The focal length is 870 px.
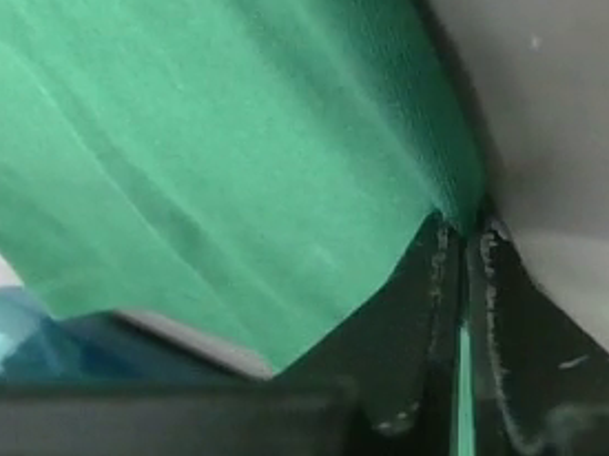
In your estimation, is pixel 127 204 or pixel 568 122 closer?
pixel 568 122

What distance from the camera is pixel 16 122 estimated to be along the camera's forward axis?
240mm

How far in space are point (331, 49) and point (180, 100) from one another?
5.2 centimetres

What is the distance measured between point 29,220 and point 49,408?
0.885 ft

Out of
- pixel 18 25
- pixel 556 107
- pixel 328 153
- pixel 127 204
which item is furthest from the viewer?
pixel 127 204

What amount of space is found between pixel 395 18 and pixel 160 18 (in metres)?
0.05

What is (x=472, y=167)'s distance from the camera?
0.13 metres

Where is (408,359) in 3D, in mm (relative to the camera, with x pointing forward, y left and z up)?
(87, -10, -13)

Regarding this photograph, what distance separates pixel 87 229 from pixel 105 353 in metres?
0.10

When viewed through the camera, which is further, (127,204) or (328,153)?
(127,204)

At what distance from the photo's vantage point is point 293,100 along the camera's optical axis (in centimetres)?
14.4

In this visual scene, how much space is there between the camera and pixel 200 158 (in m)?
0.18

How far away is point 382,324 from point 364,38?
0.138ft

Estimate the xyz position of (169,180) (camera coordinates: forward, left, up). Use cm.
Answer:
(20.2, 3.0, 1.1)

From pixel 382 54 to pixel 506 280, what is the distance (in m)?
0.04

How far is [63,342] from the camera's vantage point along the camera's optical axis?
0.38 m

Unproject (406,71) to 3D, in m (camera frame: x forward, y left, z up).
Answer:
(0.120, -0.014, 0.022)

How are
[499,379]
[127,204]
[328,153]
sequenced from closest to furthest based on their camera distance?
[499,379] < [328,153] < [127,204]

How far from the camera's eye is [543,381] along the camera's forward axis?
7.8cm

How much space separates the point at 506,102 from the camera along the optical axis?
0.12m

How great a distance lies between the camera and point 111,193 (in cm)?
23.6

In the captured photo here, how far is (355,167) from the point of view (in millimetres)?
150

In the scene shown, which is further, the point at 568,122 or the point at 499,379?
the point at 568,122
